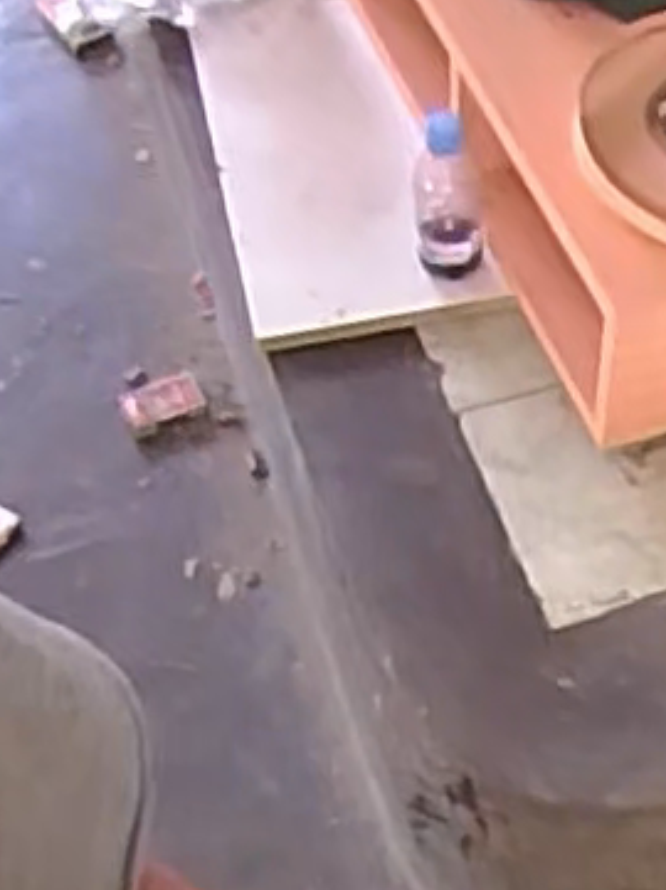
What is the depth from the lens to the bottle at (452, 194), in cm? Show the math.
Opposite edges: (437, 110), (454, 280)
Real size across the line of sight ≈ 15.2 cm
Size in the image = √((454 − 437)² + (280 − 110)²) = 171 px
Focal length ≈ 1570 px
Depth = focal length × real size / size in the image = 1570 × 15.2 / 171 = 139.6 cm
